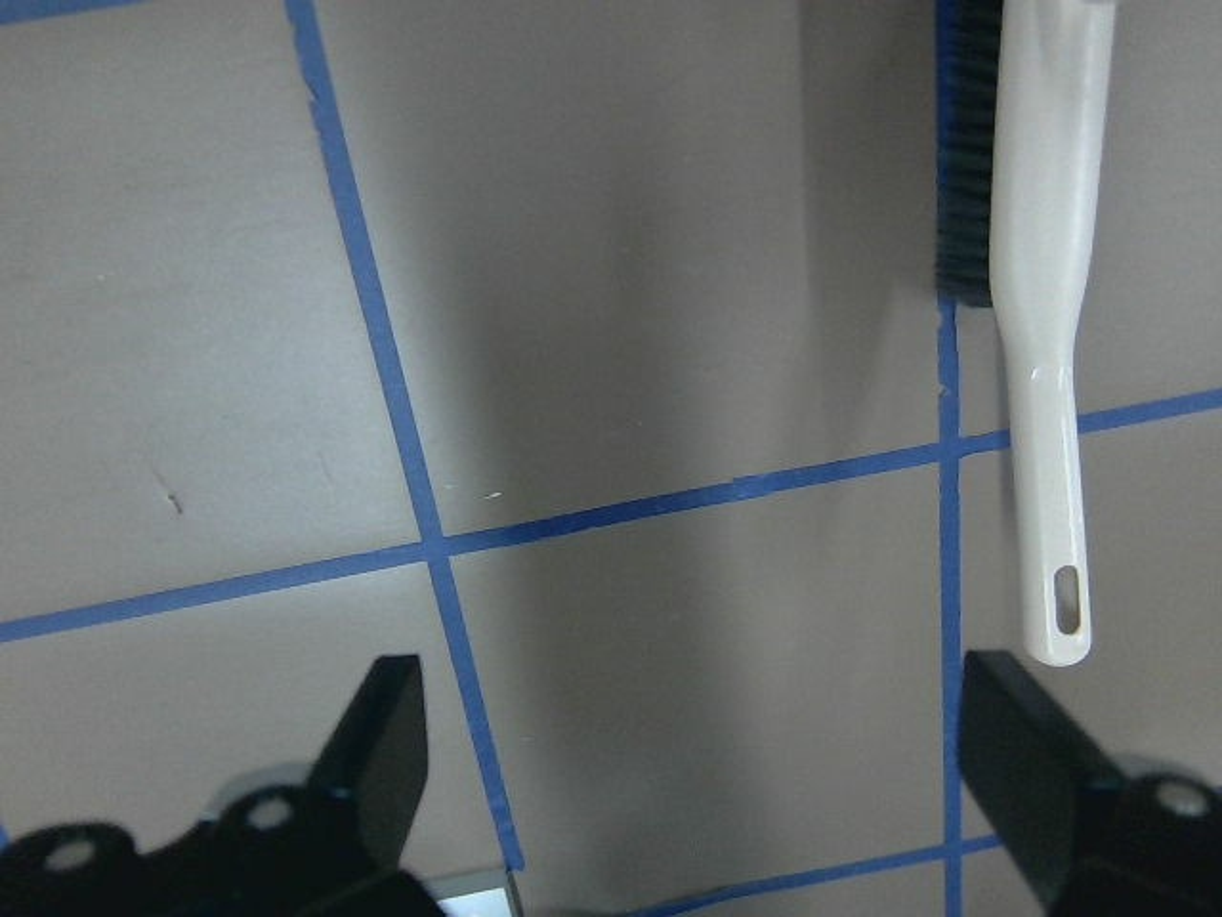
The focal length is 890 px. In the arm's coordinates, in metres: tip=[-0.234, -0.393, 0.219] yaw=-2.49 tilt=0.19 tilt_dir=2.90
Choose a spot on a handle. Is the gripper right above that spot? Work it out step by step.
Handle: pixel (1054, 577)
Spot straight below the gripper: (598, 357)
Error right in the picture ≈ 0.172 m
Error up in the picture ≈ -0.078 m
Picture right, in the arm's axes = (cos(yaw), sin(yaw)) = (cos(-2.49), sin(-2.49)) = (-0.795, -0.606)
Picture up, in the arm's axes = (-sin(yaw), cos(yaw)) = (0.606, -0.795)
Move = error right · picture right + error up · picture up = 0.172 · (-0.795, -0.606) + (-0.078) · (0.606, -0.795) = (-0.184, -0.042) m
New position = tip + move = (-0.234, -0.393) + (-0.184, -0.042) = (-0.418, -0.435) m
Length of the move = √((-0.184)² + (-0.042)²) = 0.189 m
Lined up (within 0.02 m)? 0.189 ≥ 0.02, so no
